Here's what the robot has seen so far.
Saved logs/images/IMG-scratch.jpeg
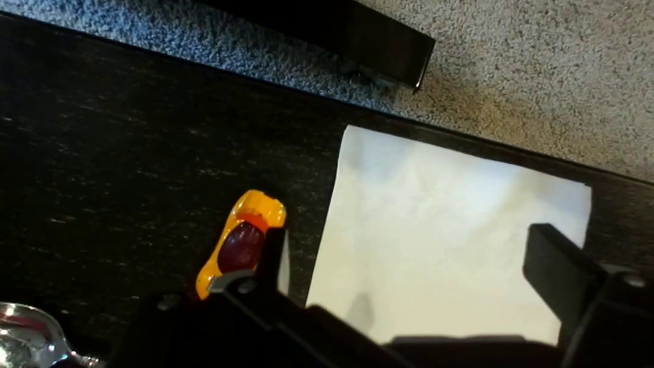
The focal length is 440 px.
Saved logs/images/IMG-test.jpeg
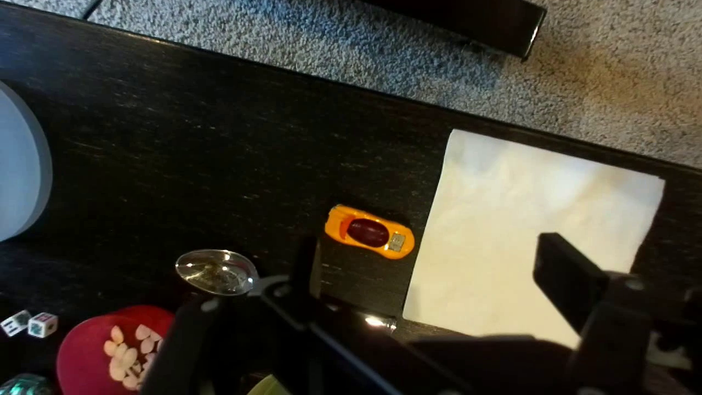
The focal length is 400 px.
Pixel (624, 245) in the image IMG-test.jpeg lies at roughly 31.8 cm from the camera.
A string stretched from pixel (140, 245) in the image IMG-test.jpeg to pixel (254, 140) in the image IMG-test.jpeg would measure 14.7 cm.
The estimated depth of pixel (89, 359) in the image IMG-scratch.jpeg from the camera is 25.2 cm.
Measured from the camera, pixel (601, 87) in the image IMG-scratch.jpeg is 71.5 cm away.
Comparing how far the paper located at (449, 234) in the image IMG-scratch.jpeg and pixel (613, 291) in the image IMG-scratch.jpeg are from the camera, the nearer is pixel (613, 291) in the image IMG-scratch.jpeg.
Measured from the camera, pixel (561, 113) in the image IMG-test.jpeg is 67.8 cm away.
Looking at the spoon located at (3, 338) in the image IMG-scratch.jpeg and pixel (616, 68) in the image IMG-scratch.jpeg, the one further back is pixel (616, 68) in the image IMG-scratch.jpeg.
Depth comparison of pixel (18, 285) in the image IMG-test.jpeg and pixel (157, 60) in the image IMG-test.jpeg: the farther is pixel (18, 285) in the image IMG-test.jpeg.
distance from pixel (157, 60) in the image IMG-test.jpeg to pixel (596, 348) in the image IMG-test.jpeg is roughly 35.4 cm
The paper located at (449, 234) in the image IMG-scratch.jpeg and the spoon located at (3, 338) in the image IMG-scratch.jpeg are 25.9 cm apart.
